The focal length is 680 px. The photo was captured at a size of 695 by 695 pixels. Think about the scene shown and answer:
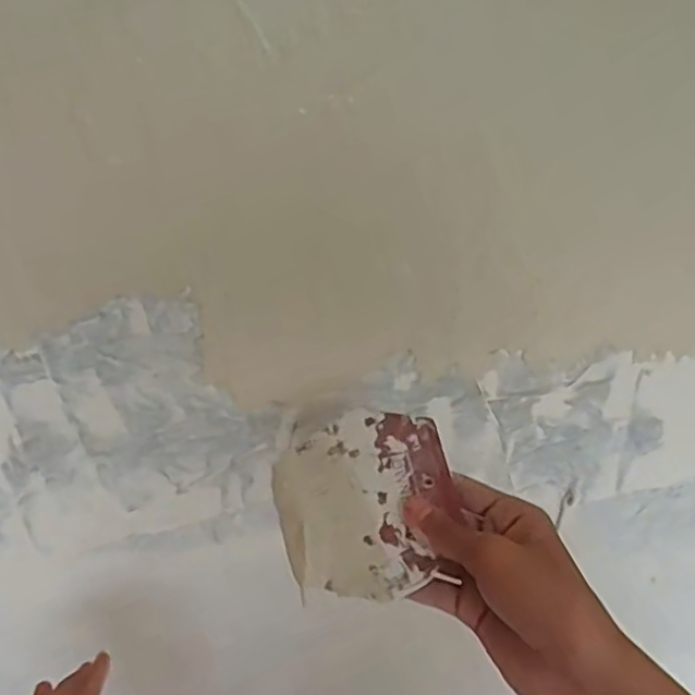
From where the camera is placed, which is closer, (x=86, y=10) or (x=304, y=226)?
(x=86, y=10)

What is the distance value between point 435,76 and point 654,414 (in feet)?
0.994

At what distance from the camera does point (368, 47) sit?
1.261 feet

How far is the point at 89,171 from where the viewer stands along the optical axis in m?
0.398

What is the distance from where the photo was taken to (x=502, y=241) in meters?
0.449

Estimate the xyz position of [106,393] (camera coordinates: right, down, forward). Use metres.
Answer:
(-0.164, 0.031, 0.460)

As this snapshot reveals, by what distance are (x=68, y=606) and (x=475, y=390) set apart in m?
0.363

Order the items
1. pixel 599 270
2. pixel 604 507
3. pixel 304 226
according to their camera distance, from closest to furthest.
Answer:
pixel 304 226, pixel 599 270, pixel 604 507

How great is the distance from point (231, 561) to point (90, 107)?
345mm

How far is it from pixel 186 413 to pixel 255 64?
0.234m

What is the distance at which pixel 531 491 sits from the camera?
53.9 centimetres

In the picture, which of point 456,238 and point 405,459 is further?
point 456,238

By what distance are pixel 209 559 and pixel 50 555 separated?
4.67 inches

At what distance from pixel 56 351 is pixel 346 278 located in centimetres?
19.6

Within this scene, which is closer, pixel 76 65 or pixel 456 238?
pixel 76 65

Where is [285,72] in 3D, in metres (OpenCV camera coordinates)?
(-0.035, -0.157, 0.386)

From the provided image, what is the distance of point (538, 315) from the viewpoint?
0.475 meters

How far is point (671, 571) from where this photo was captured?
598mm

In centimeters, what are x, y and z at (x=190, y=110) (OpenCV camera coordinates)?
(-9.0, -13.5, 38.7)

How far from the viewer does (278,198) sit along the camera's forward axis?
412mm

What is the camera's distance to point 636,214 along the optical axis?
457 millimetres

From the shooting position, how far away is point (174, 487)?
0.500 metres

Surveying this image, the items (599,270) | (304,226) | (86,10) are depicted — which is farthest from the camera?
(599,270)
